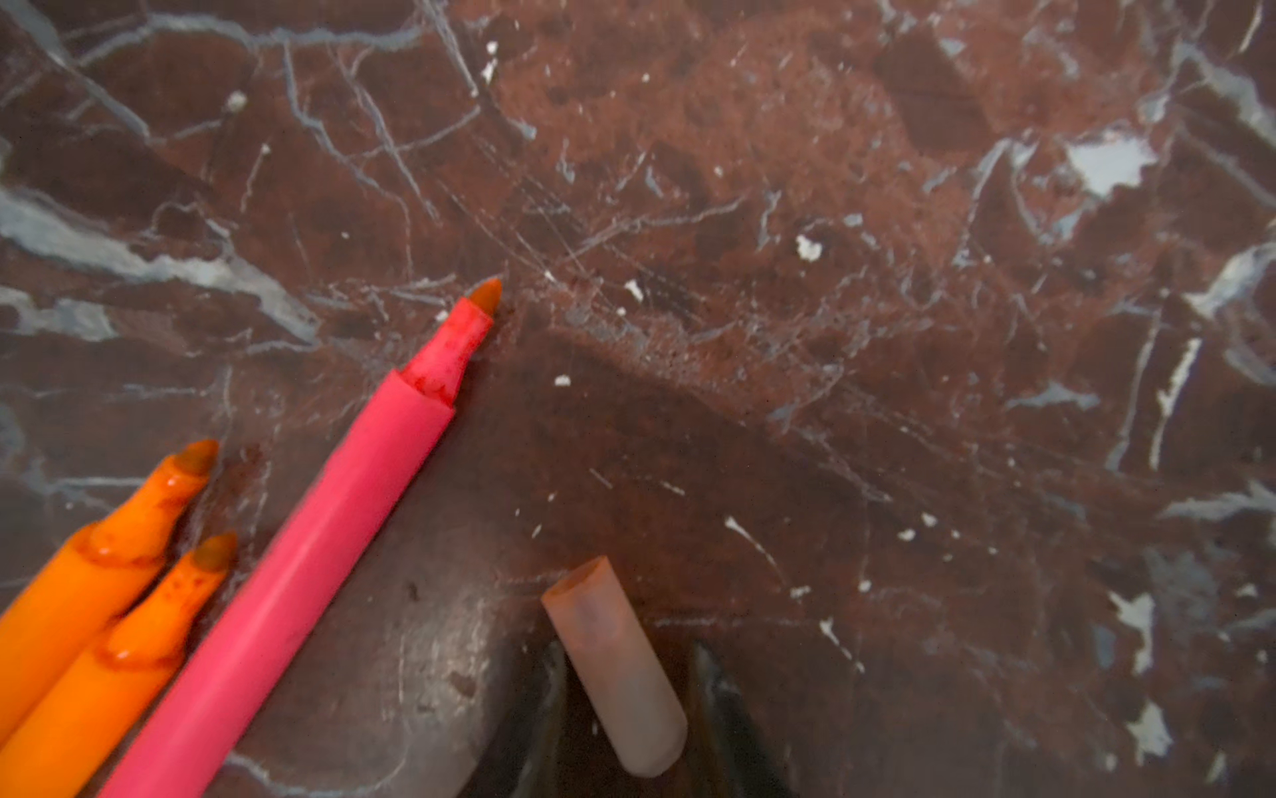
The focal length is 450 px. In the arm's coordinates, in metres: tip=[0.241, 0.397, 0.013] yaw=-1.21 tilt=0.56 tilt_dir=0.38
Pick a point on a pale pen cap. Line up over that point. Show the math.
Pale pen cap: pixel (615, 664)
Where the gripper would land: (616, 659)
Offset right in the image ≈ 0.000 m
Offset up in the image ≈ 0.001 m
Image right, in the arm's axes = (cos(yaw), sin(yaw)) = (cos(-1.21), sin(-1.21)) = (0.353, -0.936)
Image up, in the arm's axes = (-sin(yaw), cos(yaw)) = (0.936, 0.353)
Move = offset right × image right + offset up × image up = 0.000 × (0.353, -0.936) + 0.001 × (0.936, 0.353) = (0.001, 0.000) m
Target = tip + move = (0.241, 0.397) + (0.001, 0.000) = (0.242, 0.397) m
Length of the move = √(0.001² + 0.000²) = 0.001 m
Lined up before the move (within 0.02 m)? 0.001 < 0.02, so yes
